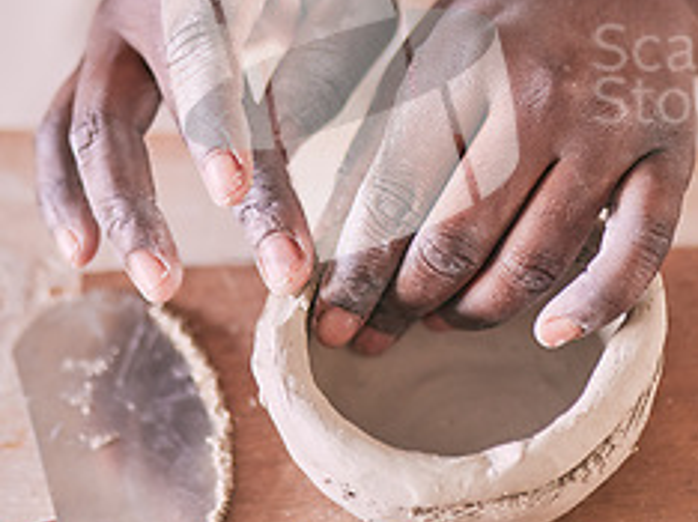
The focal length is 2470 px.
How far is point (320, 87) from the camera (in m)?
0.80
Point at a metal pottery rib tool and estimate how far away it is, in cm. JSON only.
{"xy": [126, 428], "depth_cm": 81.4}
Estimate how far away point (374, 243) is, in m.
0.76
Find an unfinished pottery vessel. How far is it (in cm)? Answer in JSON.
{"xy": [460, 419], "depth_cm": 81.2}
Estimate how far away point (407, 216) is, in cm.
76.1
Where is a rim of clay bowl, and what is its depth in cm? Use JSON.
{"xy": [463, 475], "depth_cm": 75.1}
